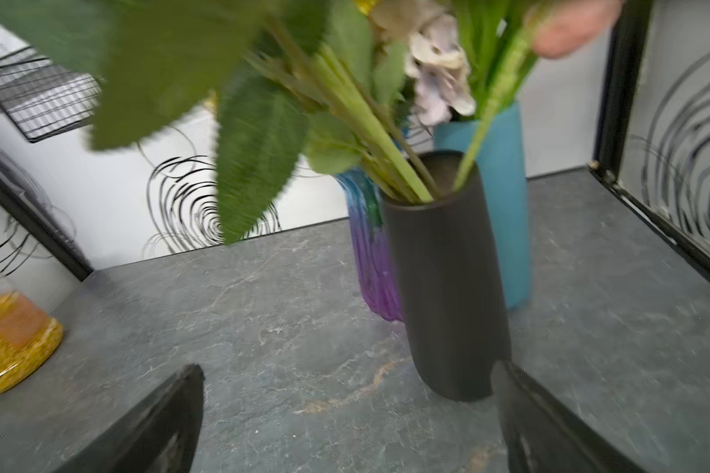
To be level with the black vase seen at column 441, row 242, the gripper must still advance 4 inches.
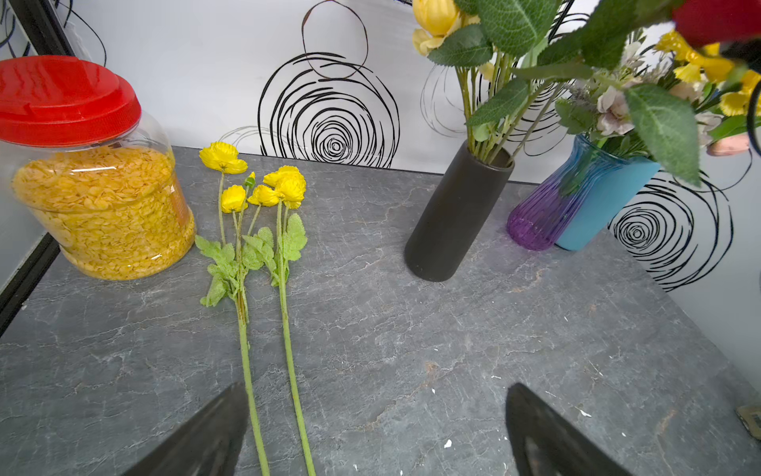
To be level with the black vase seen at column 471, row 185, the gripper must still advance 10 inches.
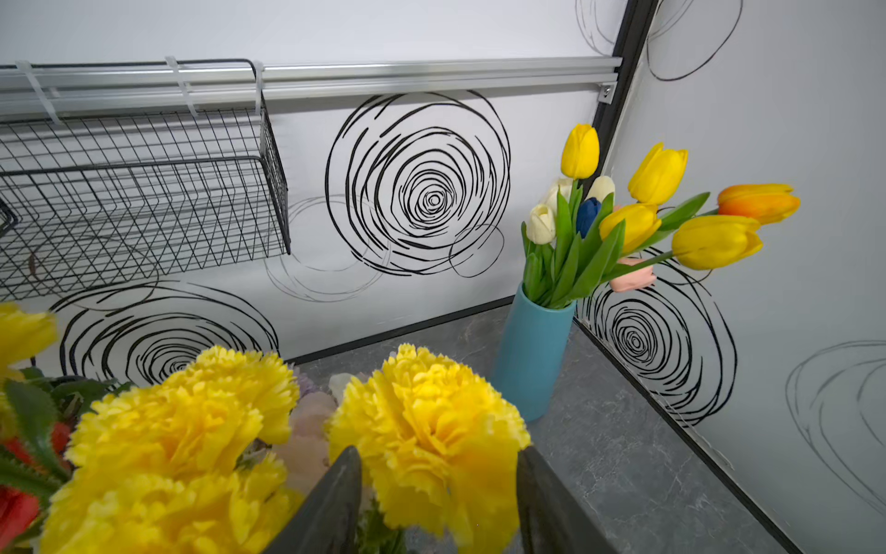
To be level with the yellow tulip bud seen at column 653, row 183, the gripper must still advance 8 inches.
